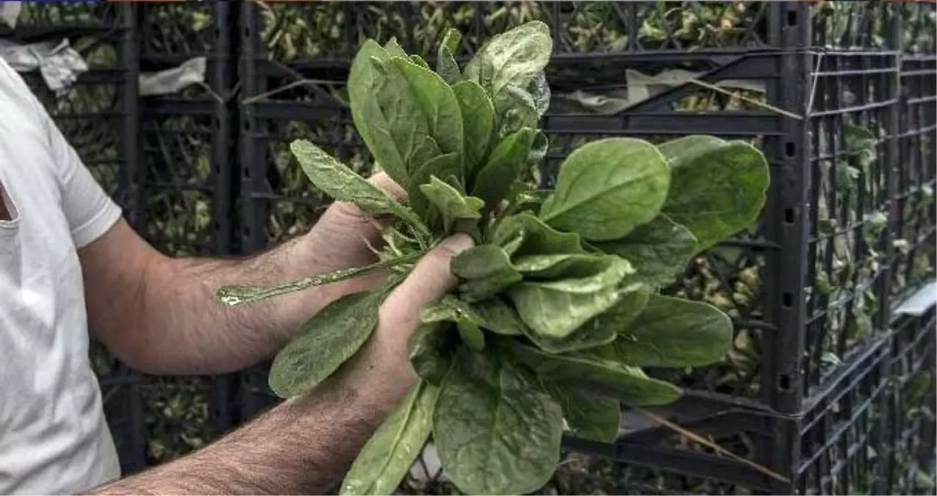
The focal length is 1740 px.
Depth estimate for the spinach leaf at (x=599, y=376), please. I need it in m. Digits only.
1.31
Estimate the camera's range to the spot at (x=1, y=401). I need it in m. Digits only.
1.62
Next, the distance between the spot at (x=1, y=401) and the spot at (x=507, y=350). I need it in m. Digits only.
0.54
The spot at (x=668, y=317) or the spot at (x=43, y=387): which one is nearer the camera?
spot at (x=668, y=317)
